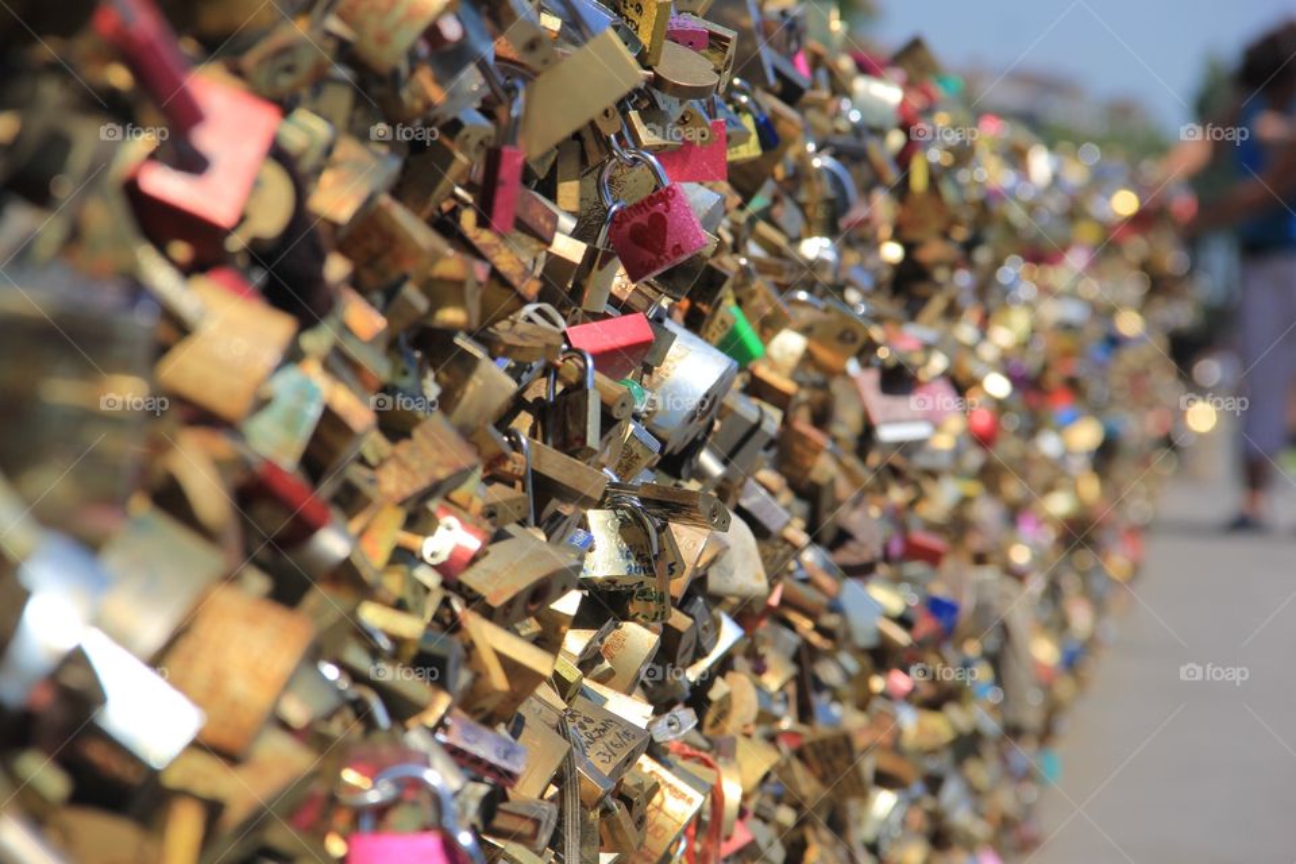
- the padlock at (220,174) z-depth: 22.7 inches
